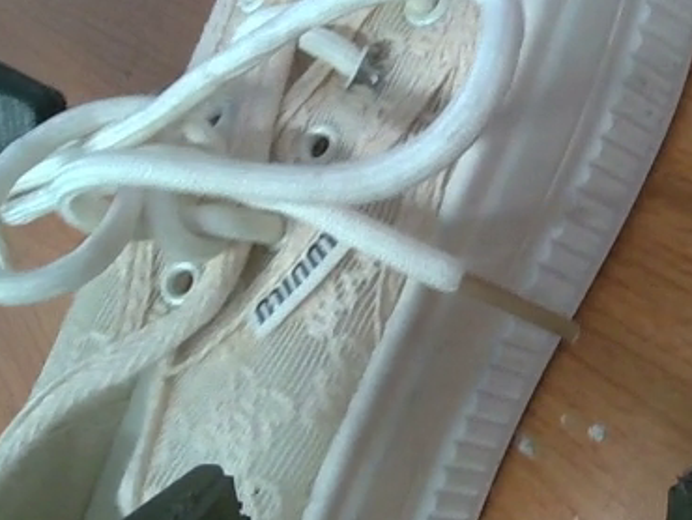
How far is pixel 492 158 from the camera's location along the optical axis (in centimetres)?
11.4

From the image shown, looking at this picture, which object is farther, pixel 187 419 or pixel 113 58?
pixel 113 58

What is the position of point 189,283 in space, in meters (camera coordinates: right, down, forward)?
(-0.028, 0.004, 0.137)

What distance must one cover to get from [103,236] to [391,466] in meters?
0.060

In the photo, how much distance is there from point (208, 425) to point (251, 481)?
1.2 centimetres

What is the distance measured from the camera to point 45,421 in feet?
0.449

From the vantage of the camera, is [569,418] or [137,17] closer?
[569,418]

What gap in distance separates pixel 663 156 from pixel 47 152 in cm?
11.2

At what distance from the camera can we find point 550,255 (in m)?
0.127

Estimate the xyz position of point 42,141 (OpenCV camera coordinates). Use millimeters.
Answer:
(-52, -21, 133)

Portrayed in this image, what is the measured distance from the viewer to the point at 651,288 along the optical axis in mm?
130

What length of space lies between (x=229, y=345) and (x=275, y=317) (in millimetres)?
10

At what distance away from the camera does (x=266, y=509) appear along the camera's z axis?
0.118 metres

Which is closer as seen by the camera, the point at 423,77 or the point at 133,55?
the point at 423,77

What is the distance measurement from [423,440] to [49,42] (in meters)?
0.309

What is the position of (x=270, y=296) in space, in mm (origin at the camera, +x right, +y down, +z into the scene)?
(-12, 6, 125)

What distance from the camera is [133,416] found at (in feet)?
0.478

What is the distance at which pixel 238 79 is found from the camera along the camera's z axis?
143mm

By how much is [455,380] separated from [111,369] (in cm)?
6.0

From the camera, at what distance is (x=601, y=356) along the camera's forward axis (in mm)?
135

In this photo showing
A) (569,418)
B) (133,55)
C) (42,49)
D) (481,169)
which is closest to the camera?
(481,169)

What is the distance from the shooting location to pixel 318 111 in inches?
5.19

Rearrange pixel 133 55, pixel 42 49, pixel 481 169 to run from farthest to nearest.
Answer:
pixel 42 49, pixel 133 55, pixel 481 169
